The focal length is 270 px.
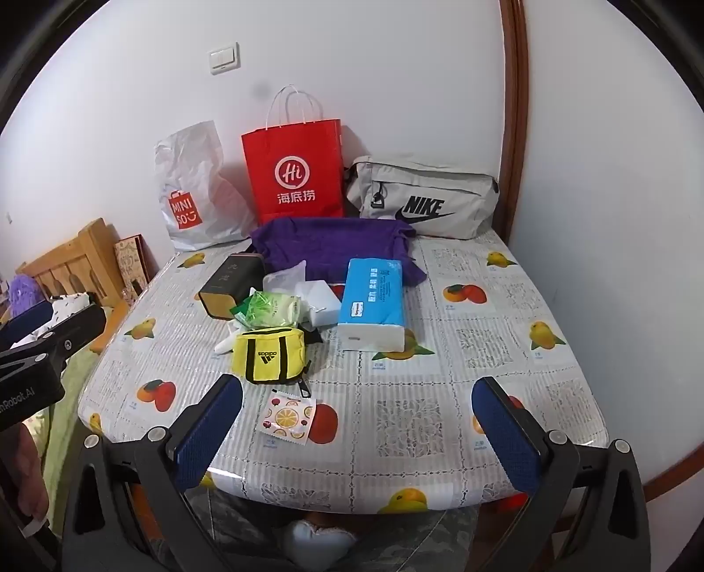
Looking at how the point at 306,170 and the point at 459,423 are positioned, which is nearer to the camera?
the point at 459,423

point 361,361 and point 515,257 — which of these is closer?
point 361,361

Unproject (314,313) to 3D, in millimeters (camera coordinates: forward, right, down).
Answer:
(387, -62, 20)

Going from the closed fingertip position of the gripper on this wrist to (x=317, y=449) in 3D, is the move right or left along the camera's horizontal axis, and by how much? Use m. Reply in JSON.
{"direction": "left", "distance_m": 0.046}

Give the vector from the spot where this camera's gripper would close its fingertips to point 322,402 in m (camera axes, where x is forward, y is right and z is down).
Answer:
(0.189, -0.044, 0.091)

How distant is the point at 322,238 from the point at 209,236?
11.59 inches

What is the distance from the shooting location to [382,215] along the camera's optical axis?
62.5 cm

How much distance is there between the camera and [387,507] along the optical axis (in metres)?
0.223

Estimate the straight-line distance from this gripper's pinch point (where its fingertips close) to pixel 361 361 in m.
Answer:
0.240

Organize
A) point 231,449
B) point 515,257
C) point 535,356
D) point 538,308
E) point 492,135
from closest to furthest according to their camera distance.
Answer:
1. point 231,449
2. point 535,356
3. point 538,308
4. point 492,135
5. point 515,257

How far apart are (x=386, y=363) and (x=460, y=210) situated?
16.68 inches

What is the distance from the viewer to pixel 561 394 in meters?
0.288

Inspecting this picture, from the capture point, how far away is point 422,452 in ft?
0.857

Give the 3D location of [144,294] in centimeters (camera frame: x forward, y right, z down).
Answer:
(51.1, -51.9, -1.3)

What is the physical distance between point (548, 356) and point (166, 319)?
687 millimetres

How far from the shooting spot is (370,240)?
607 mm

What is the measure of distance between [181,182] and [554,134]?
912mm

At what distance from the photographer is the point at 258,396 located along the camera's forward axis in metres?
0.324

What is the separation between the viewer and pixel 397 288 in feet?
1.288

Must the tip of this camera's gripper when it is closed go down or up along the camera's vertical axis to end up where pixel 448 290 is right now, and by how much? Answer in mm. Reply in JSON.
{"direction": "up", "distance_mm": 53}

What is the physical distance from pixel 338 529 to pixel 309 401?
0.272 metres

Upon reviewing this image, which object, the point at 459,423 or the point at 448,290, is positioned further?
the point at 448,290

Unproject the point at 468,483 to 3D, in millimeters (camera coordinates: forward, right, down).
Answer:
(226, 120, 199)

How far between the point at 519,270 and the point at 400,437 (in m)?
0.452

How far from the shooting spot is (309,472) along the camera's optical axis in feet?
0.812

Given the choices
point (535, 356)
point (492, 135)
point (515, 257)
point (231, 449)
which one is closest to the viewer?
point (231, 449)

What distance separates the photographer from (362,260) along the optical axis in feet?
1.476
